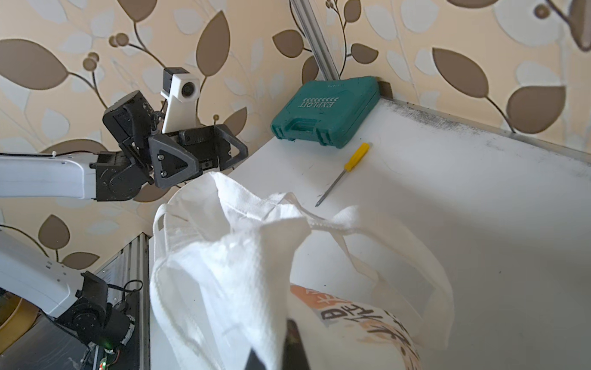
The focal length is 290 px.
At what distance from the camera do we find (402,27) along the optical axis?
50.5 cm

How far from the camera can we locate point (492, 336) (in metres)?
0.334

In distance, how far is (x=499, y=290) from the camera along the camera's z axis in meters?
0.358

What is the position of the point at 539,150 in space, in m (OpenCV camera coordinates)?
(0.346, -0.046, 0.446)

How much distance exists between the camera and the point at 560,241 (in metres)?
0.363

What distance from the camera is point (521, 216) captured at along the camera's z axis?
1.311ft

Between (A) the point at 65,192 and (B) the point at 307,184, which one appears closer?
(A) the point at 65,192

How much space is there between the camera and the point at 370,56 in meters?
0.618

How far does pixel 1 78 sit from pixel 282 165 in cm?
64.5

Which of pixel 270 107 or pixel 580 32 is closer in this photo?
pixel 580 32

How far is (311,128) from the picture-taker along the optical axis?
0.691 metres

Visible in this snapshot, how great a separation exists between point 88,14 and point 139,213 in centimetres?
48.9

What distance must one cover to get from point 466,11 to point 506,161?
20.9 centimetres

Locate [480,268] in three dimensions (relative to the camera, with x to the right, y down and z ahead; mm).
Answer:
(225, 96, 381)

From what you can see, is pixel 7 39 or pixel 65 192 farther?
pixel 7 39

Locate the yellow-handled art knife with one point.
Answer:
[347,168]

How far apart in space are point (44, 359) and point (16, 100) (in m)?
0.583

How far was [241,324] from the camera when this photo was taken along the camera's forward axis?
8.6 cm
